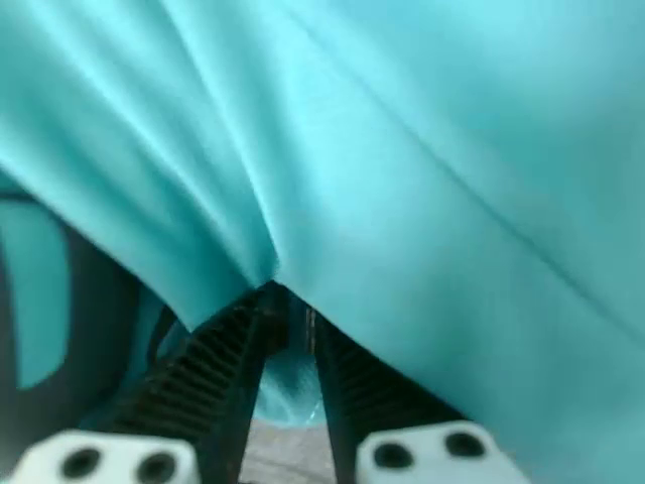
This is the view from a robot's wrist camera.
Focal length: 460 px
**depth from camera for the spot at pixel x=132, y=467
Answer in inches. Return JSON.**
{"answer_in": 2.8}

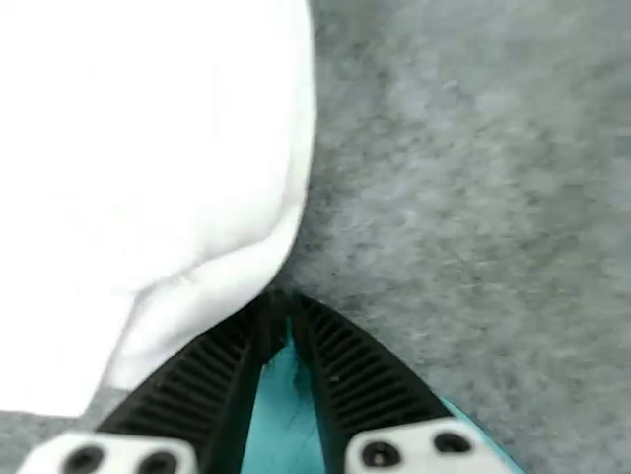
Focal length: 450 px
**depth from camera for the spot at pixel x=432, y=320
Answer in inches. Return JSON.**
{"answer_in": 5.0}

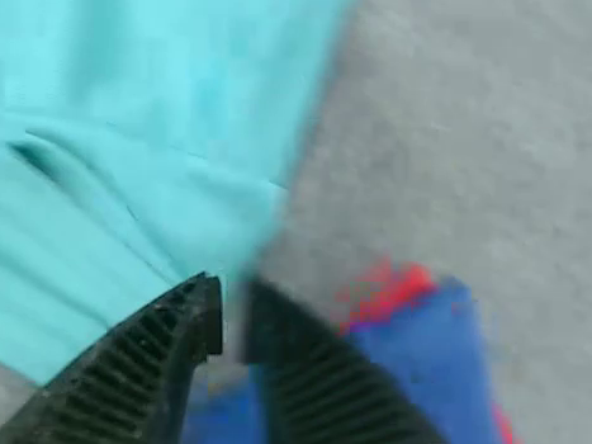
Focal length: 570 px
**depth from camera for the spot at pixel x=142, y=176
Answer in inches. Return JSON.**
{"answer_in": 8.0}

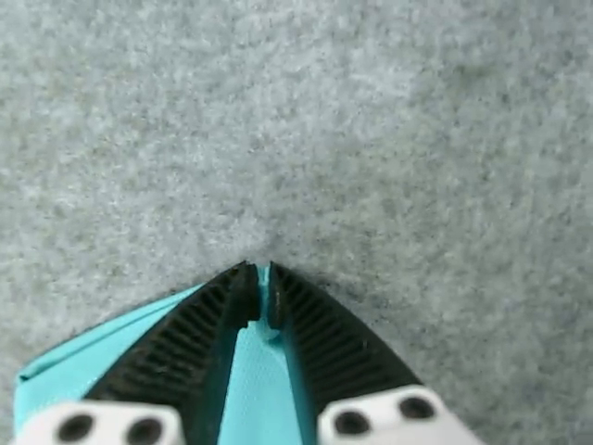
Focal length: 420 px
**depth from camera for the spot at pixel x=206, y=225
Answer in inches. Return JSON.**
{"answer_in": 5.5}

